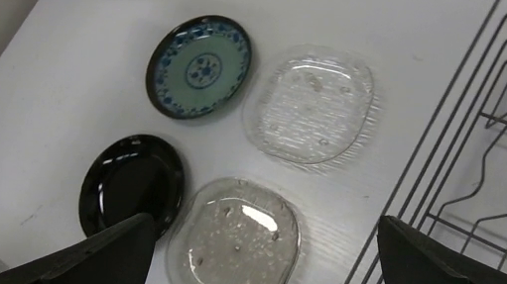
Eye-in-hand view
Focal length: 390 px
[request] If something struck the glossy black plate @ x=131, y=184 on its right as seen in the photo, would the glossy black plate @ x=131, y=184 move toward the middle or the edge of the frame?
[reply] the edge
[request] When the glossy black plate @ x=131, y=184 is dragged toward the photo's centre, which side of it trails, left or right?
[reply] left
